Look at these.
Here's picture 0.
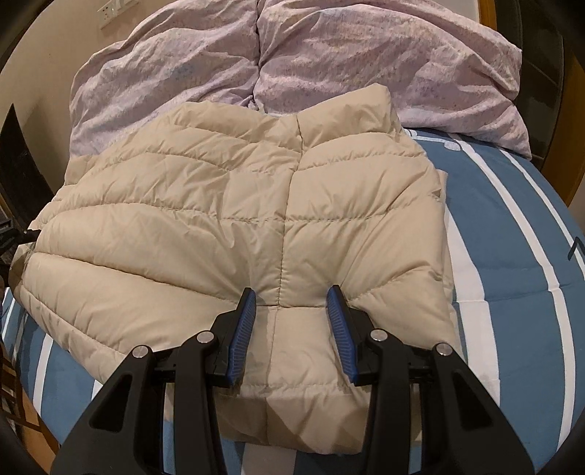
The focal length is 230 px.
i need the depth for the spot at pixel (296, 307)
126 mm.
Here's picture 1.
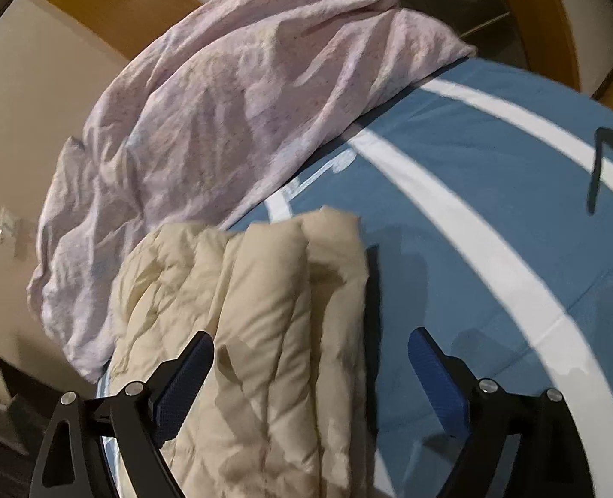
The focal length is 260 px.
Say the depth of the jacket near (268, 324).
119 mm.
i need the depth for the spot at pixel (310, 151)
312 mm.
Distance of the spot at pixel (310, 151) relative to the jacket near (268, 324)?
249 mm.
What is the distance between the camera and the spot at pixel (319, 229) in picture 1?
169 mm.
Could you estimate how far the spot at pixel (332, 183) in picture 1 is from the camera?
277 mm.
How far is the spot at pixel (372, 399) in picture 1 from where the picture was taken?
136 mm.
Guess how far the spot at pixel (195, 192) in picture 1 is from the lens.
348 mm.
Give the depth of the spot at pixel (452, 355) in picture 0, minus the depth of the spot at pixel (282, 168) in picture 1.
-272 mm.
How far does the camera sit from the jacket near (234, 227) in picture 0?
131 mm.
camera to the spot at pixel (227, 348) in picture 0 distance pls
71 mm.
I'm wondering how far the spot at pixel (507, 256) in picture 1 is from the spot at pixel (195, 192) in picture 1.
367 mm.
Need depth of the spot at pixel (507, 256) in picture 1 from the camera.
127 mm.
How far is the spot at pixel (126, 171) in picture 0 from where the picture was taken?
131 mm.
